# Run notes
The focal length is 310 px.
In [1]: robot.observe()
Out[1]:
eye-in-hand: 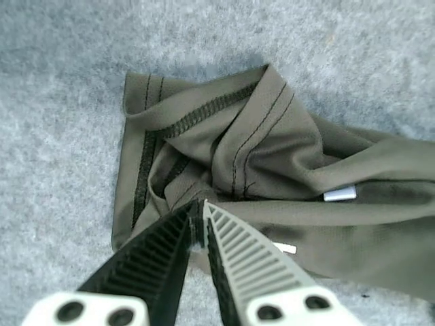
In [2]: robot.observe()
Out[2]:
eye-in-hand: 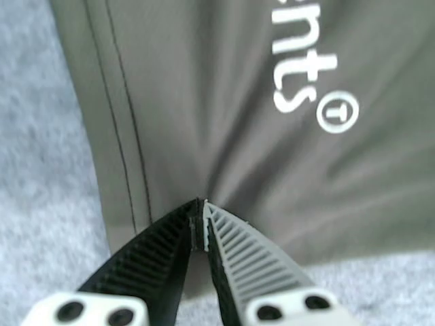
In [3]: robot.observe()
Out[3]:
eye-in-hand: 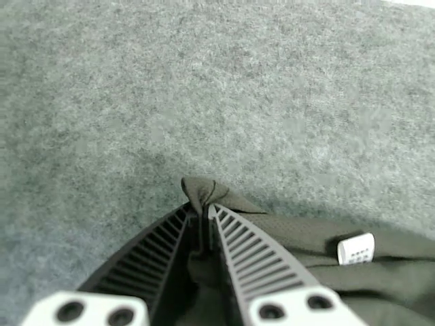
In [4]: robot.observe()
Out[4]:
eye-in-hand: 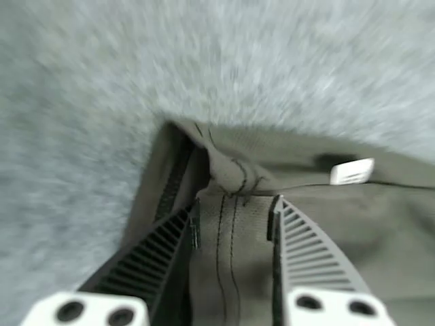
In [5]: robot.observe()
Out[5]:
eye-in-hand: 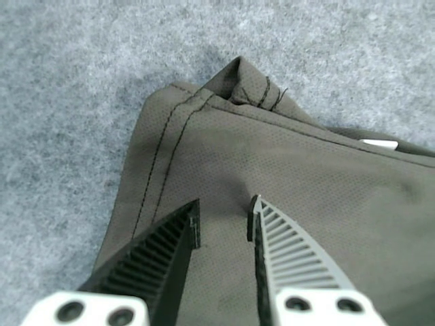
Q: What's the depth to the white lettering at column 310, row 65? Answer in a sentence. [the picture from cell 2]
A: Its depth is about 115 mm.
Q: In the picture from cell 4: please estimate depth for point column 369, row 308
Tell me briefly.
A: Roughly 73 mm from the viewpoint.
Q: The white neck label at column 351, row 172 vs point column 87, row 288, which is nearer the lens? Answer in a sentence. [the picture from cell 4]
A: Point column 87, row 288 sits closer.
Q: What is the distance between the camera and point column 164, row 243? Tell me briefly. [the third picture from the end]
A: 104 mm, roughly.
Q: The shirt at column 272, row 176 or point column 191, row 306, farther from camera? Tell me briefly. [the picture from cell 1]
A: Looks like point column 191, row 306.
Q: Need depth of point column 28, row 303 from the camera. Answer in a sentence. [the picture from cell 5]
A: I'd say 134 mm.
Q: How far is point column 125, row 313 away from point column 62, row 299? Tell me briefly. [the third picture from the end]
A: About 15 mm, straight-line.
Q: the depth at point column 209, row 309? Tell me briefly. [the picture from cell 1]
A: Looks like 204 mm.
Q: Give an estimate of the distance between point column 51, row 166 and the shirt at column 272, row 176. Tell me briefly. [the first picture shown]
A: Straight line: 120 mm.
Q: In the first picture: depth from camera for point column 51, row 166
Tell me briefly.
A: Approximately 171 mm.
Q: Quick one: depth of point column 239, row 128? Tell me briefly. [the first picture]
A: Approximately 153 mm.
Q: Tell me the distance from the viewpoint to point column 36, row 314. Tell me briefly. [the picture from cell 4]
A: Roughly 68 mm.
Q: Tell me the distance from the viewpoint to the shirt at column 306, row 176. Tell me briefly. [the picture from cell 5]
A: Estimated at 142 mm.
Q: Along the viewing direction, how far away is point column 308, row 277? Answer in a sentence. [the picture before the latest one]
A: It's roughly 85 mm from the lens.
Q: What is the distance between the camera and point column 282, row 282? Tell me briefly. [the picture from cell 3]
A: Roughly 84 mm.
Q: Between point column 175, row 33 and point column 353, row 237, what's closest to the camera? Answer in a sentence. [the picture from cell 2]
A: Point column 175, row 33 is in front.
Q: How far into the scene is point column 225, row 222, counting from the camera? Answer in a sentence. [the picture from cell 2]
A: Its depth is about 113 mm.
